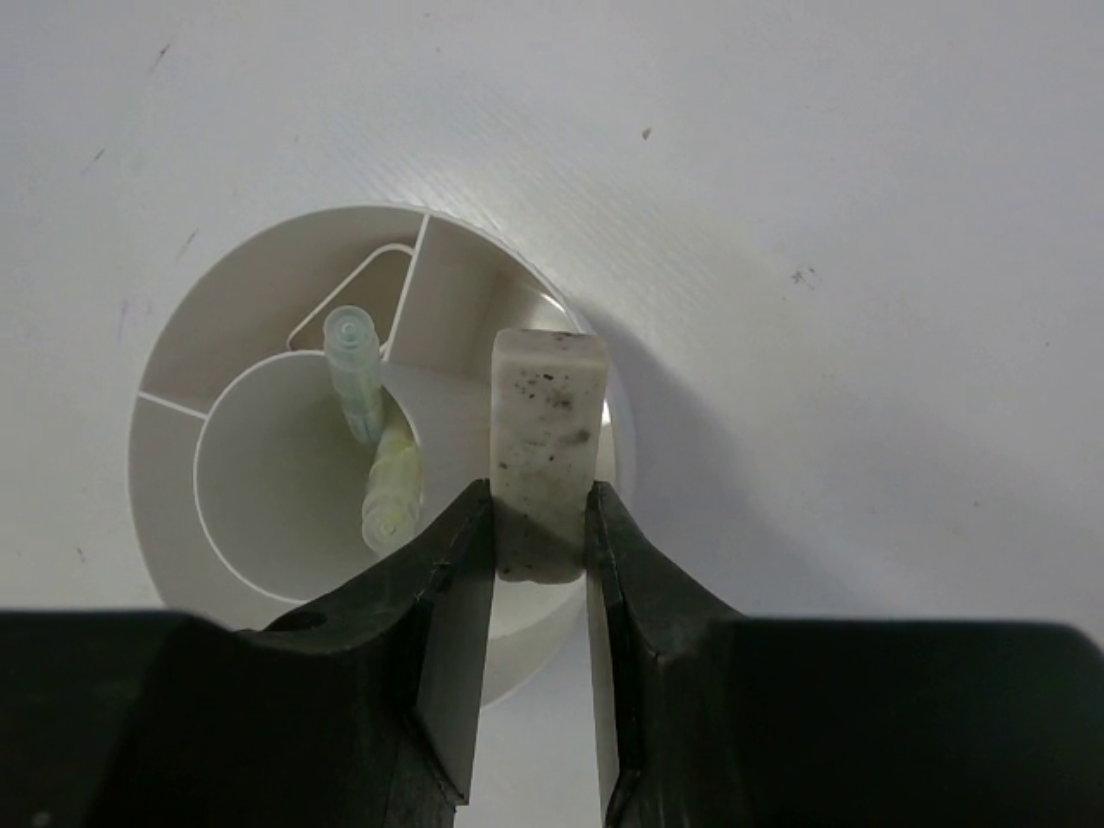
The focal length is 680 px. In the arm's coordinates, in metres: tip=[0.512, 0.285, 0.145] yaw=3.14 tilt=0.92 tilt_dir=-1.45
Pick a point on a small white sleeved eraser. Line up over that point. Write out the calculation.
Small white sleeved eraser: at (545, 375)
Spot straight below the gripper: (540, 495)
Gap right in the image ≈ 0.008 m
Gap up in the image ≈ 0.024 m
Image right, in the arm's axes = (cos(yaw), sin(yaw)) = (cos(3.14), sin(3.14)) = (-1.000, 0.002)
Image up, in the arm's axes = (-sin(yaw), cos(yaw)) = (-0.002, -1.000)
Move = gap right · image right + gap up · image up = 0.008 · (-1.000, 0.002) + 0.024 · (-0.002, -1.000) = (-0.008, -0.024) m
Goal = tip + move = (0.512, 0.285) + (-0.008, -0.024) = (0.504, 0.261) m
Length of the move = √((-0.008)² + (-0.024)²) = 0.025 m
Lined up before moving (within 0.02 m)? 0.025 ≥ 0.02, so no
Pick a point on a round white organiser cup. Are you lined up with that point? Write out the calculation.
Round white organiser cup: at (247, 464)
Spot straight below the gripper: (540, 495)
Gap right in the image ≈ -0.083 m
Gap up in the image ≈ 0.006 m
Image right, in the arm's axes = (cos(yaw), sin(yaw)) = (cos(3.14), sin(3.14)) = (-1.000, 0.002)
Image up, in the arm's axes = (-sin(yaw), cos(yaw)) = (-0.002, -1.000)
Move = gap right · image right + gap up · image up = -0.083 · (-1.000, 0.002) + 0.006 · (-0.002, -1.000) = (0.083, -0.006) m
Goal = tip + move = (0.512, 0.285) + (0.083, -0.006) = (0.595, 0.279) m
Length of the move = √(0.083² + (-0.006)²) = 0.083 m
Lined up (within 0.02 m)? 0.083 ≥ 0.02, so no
